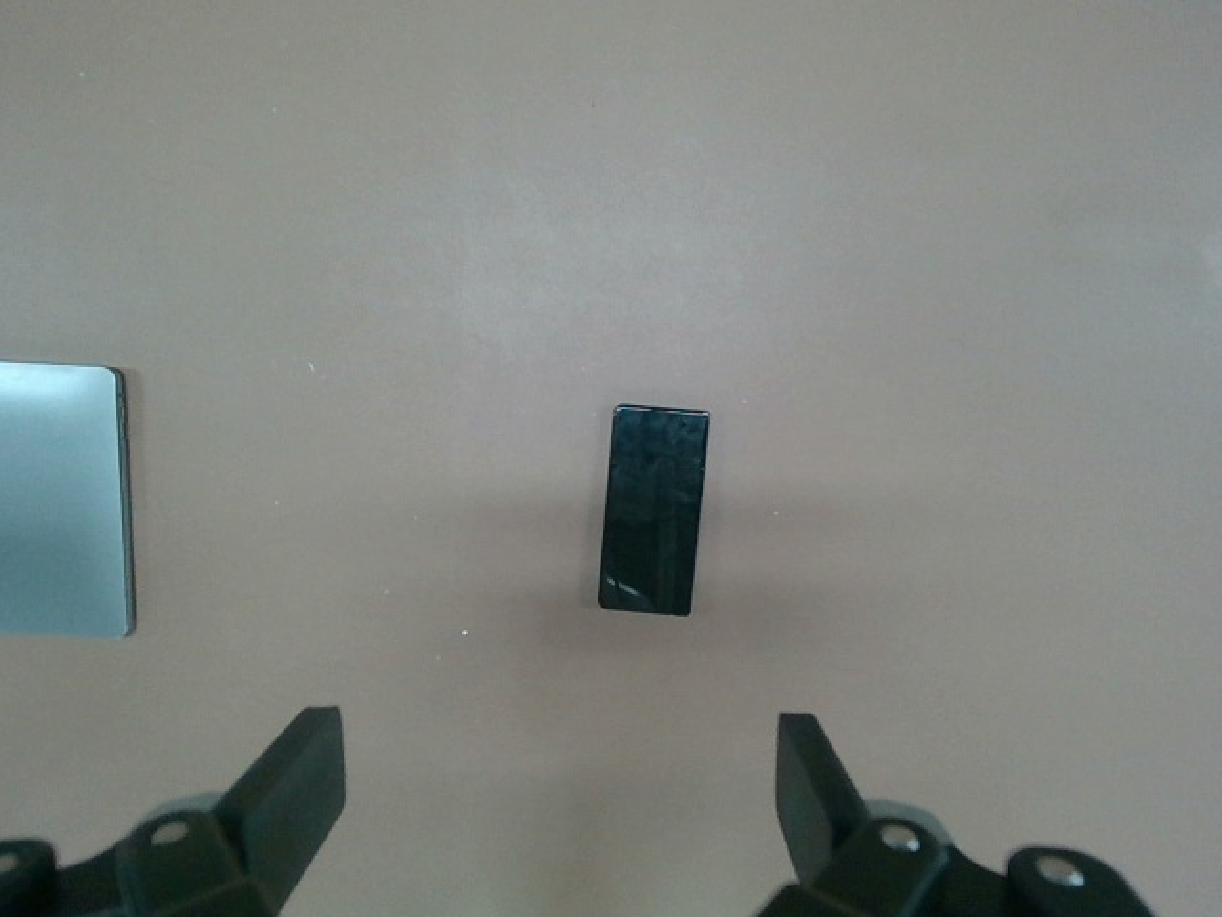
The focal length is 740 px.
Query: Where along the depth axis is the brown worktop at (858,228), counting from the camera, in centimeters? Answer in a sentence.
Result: The distance from the camera to the brown worktop at (858,228) is 53.7 centimeters.
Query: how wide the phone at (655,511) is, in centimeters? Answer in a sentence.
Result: From the image, the width of the phone at (655,511) is estimated at 7.1 centimeters.
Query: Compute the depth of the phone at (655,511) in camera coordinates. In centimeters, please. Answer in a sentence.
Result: From where the picture was taken, the phone at (655,511) is about 56.0 centimeters away.
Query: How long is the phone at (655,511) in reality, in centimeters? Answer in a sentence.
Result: Measured along its longest side, the phone at (655,511) is about 15.8 centimeters.
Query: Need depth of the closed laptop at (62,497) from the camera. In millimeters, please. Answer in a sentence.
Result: Looking through the camera, the closed laptop at (62,497) is about 560 millimeters away.
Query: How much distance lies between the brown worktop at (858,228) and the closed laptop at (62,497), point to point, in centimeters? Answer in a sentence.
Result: The distance separating the brown worktop at (858,228) and the closed laptop at (62,497) is roughly 63.3 centimeters.
